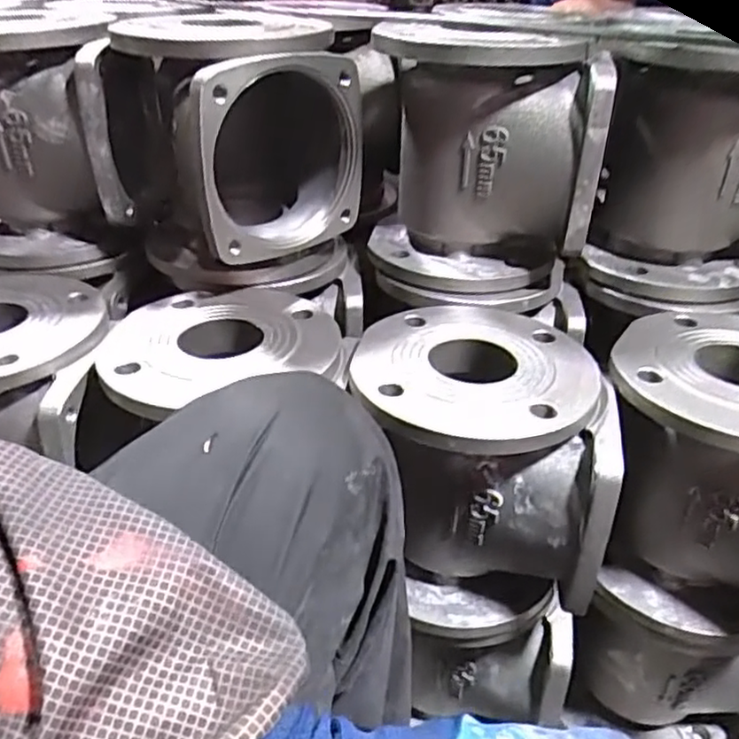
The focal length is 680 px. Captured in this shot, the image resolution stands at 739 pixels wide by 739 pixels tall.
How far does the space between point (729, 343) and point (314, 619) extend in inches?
14.81

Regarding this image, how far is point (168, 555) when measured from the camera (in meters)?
0.248

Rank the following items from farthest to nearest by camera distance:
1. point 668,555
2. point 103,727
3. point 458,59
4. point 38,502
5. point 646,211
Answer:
point 646,211 → point 668,555 → point 458,59 → point 38,502 → point 103,727

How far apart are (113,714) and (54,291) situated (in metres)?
0.455

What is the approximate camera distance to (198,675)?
23.4 centimetres

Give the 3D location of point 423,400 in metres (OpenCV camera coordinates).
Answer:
(0.036, 0.021, 0.459)

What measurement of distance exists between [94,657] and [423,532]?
1.053ft

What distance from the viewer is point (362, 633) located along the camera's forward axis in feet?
1.085

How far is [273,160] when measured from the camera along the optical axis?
24.59 inches

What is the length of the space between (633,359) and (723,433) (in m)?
0.091

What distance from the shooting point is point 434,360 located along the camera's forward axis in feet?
1.647

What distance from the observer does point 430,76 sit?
1.675 feet

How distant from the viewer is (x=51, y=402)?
48.5 cm

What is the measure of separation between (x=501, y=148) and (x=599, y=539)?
29.9 cm

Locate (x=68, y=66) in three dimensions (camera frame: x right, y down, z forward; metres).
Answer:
(-0.240, -0.242, 0.546)

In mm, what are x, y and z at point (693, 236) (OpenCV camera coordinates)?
(272, -112, 574)

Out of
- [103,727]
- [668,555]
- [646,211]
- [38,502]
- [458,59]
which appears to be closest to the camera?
[103,727]

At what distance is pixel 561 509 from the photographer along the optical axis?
46.1 cm

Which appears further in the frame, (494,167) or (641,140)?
(641,140)

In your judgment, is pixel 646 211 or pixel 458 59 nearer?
pixel 458 59

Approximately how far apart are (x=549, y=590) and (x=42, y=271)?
51.9cm

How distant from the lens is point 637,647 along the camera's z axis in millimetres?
585
